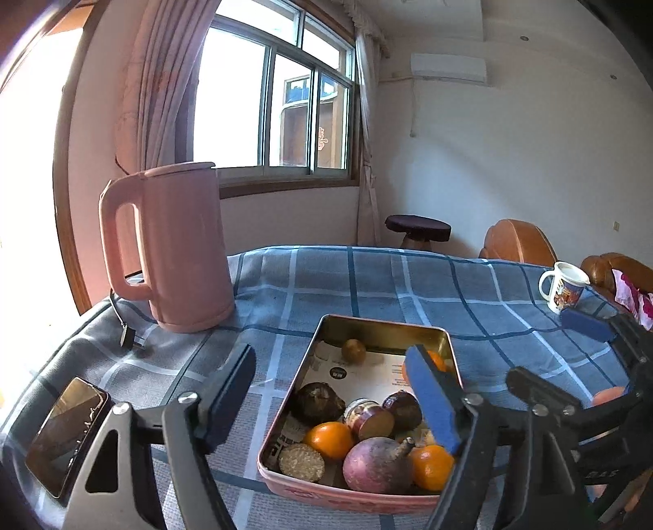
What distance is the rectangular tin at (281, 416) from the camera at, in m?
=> 0.170 m, roughly.
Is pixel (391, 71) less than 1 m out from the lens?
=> no
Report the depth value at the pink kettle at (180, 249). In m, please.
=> That's 0.276 m.
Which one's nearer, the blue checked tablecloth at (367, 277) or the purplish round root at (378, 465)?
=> I'd say the purplish round root.
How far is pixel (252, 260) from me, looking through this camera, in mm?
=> 452 mm.
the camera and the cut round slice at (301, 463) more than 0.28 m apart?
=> no
